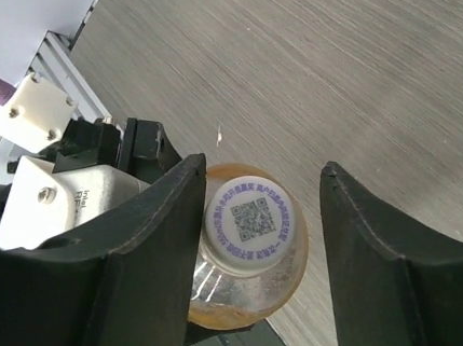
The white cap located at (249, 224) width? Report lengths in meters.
0.028
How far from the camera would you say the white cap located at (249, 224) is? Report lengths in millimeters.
131
